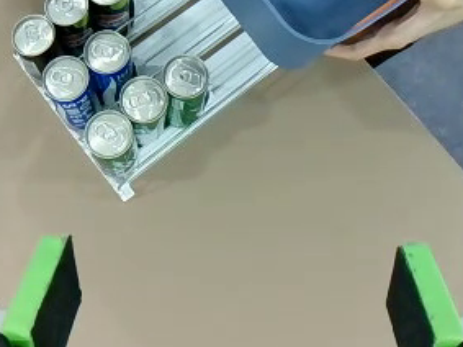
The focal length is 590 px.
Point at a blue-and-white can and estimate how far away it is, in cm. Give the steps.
Location: (107, 51)
Edges: (92, 73), (131, 60)
Apparent size = sqrt((131 - 92)^2 + (73 - 60)^2) = 41 px
Real size: about 4.4 cm
Depth = focal length * real size / apparent size = 590 * 4.4 / 41 = 63.3 cm
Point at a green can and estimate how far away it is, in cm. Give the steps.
Location: (107, 133)
Edges: (91, 154), (134, 133)
Apparent size = sqrt((134 - 91)^2 + (154 - 133)^2) = 48 px
Real size: about 5.0 cm
Depth = focal length * real size / apparent size = 590 * 5.0 / 48 = 61.5 cm
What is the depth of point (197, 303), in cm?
69.5
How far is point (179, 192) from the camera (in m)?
0.73
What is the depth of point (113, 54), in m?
0.63
